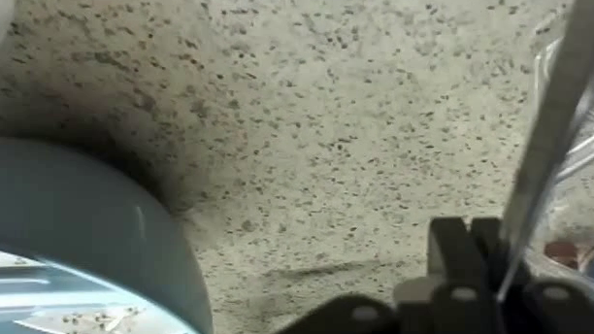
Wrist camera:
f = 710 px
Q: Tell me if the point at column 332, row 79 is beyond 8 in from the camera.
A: Yep
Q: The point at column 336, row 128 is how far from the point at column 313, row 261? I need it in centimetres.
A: 13.5
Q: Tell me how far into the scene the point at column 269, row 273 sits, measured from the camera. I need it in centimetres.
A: 48.0
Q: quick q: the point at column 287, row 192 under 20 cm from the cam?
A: Nope
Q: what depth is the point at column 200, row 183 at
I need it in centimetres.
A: 40.4
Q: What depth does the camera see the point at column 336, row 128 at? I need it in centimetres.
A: 35.3
